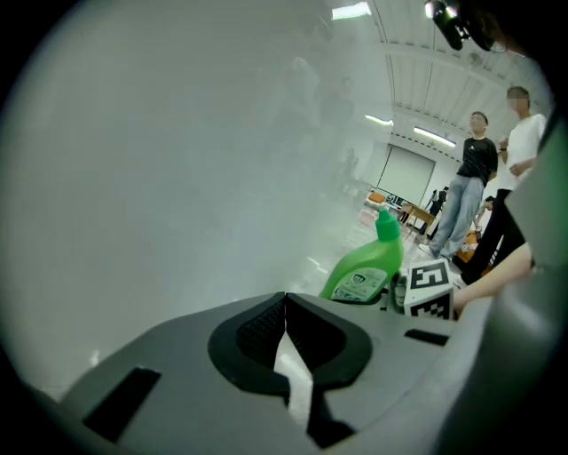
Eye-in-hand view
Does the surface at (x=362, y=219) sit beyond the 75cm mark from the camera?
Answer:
yep
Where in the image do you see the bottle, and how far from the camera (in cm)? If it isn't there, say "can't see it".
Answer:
(x=364, y=272), 17.7cm
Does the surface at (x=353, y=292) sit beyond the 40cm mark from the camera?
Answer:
nope
